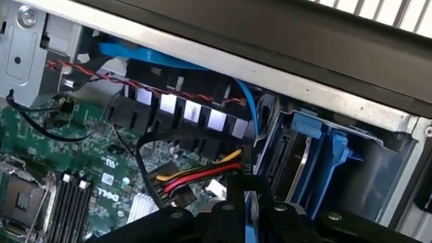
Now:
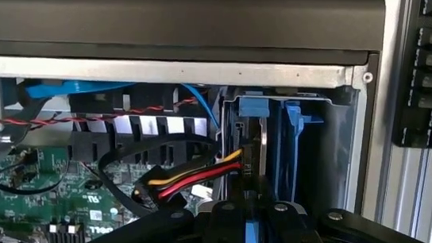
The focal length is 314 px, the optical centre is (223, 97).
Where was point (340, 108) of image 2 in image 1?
[387, 152]
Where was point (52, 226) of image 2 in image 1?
[66, 176]
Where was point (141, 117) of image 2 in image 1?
[188, 102]
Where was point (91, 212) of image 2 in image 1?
[104, 175]
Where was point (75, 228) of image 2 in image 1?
[85, 184]
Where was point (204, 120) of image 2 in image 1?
[246, 123]
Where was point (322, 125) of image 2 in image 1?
[360, 163]
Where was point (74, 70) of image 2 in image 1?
[154, 40]
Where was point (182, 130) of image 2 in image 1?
[221, 126]
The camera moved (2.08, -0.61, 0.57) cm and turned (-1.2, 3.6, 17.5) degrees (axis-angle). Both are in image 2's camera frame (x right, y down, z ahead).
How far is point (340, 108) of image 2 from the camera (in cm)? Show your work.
Match in image 1: (387, 152)
Lens distortion: small
Corrected for the turn = (387, 152) rotated by (1.2, -3.6, -17.5) degrees = (370, 97)
Disparity in x = 370 - 340 = 30 px
Pixels from centre = 370 - 223 = 147 px
Depth = (focal length × move right - pixels from centre × move ahead) / disparity = (314 × 2.08 - 147 × 0.57) / 30 = (653.12 - 83.79) / 30 = 569.33 / 30 = 19.0 cm
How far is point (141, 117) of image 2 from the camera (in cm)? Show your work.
Match in image 1: (188, 102)
Lens distortion: small
Corrected for the turn = (188, 102) rotated by (1.2, -3.6, -17.5) degrees = (170, 109)
Disparity in x = 170 - 141 = 29 px
Pixels from centre = 170 - 223 = -53 px
Depth = (focal length × move right - pixels from centre × move ahead) / disparity = (314 × 2.08 - (-53) × 0.57) / 29 = (653.12 - (-30.21)) / 29 = 683.33 / 29 = 23.6 cm
